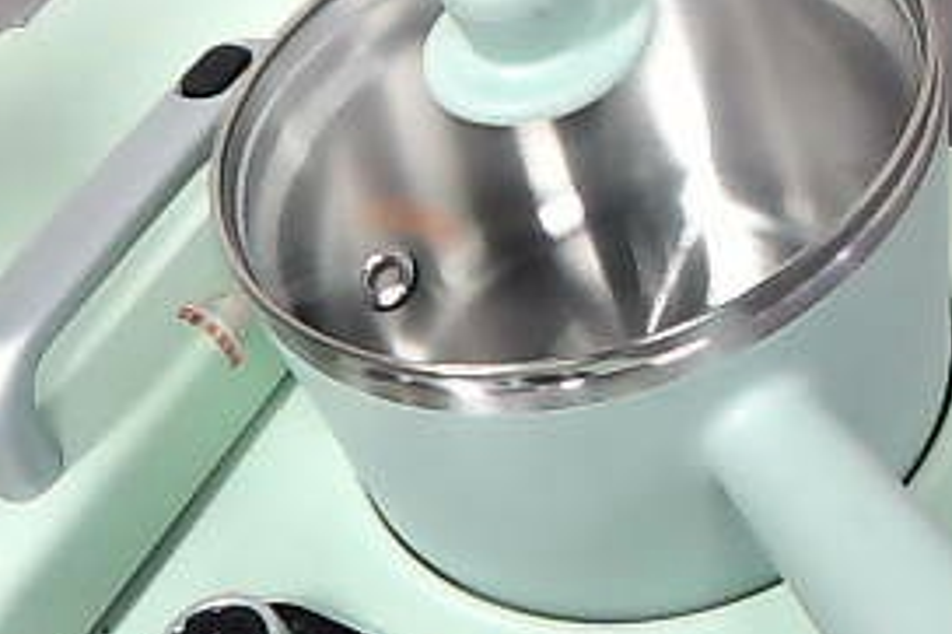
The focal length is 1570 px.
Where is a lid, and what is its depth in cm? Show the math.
Position in the image: (579, 138)
Edge pixels: (224, 236), (932, 39)
Size in the image = √((932 − 224)² + (236 − 39)²) = 735 px
Physical size ≈ 14.9 cm
Distance = focal length × physical size / size in the image = 1570 × 14.9 / 735 = 31.8 cm
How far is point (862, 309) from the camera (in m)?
0.304
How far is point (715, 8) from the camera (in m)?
0.339
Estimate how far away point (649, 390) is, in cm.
29.4
